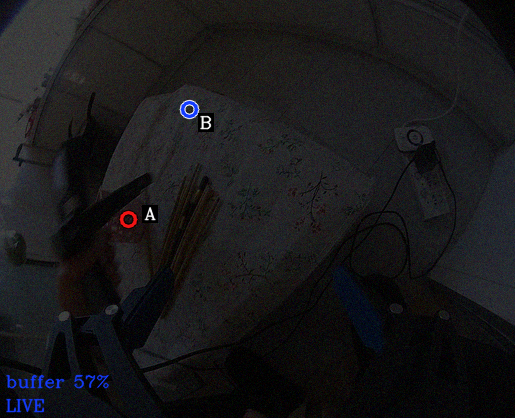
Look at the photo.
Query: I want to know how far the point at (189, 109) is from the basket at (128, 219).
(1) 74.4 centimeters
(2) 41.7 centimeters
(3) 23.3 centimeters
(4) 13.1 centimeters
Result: (3) 23.3 centimeters
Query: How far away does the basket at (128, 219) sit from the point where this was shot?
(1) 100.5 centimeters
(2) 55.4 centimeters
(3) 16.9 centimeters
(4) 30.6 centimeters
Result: (4) 30.6 centimeters
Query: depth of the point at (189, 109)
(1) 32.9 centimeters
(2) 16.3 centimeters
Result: (1) 32.9 centimeters
